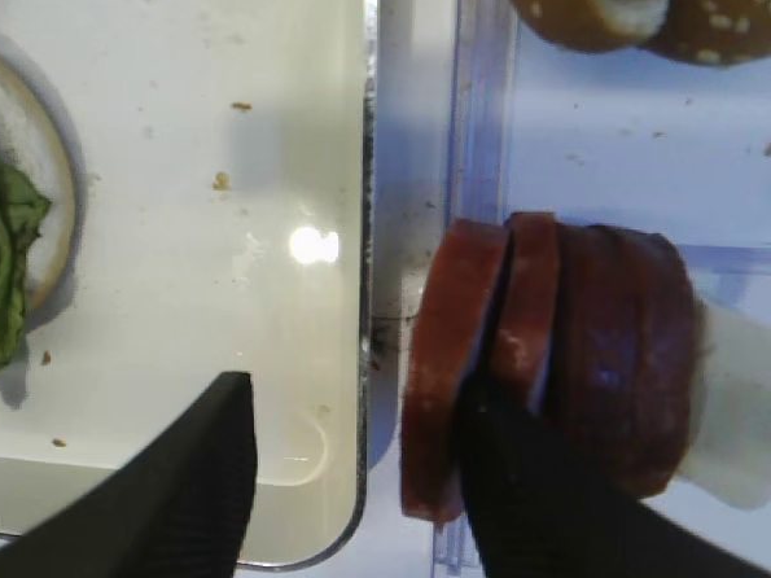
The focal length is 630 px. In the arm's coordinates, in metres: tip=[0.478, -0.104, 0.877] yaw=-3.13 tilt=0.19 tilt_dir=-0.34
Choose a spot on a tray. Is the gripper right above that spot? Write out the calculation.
Tray: pixel (198, 79)
Going straight down, the gripper lands at: (394, 272)
Gap right in the picture ≈ -0.053 m
Gap up in the picture ≈ 0.052 m
Picture right, in the arm's axes = (cos(yaw), sin(yaw)) = (cos(-3.13), sin(-3.13)) = (-1.000, -0.012)
Picture up, in the arm's axes = (-sin(yaw), cos(yaw)) = (0.012, -1.000)
Move = gap right × picture right + gap up × picture up = -0.053 × (-1.000, -0.012) + 0.052 × (0.012, -1.000) = (0.054, -0.051) m
Target = tip + move = (0.478, -0.104) + (0.054, -0.051) = (0.532, -0.155) m
Distance to move = √(0.054² + (-0.051)²) = 0.074 m
Lined up (within 0.02 m)? 0.074 ≥ 0.02, so no
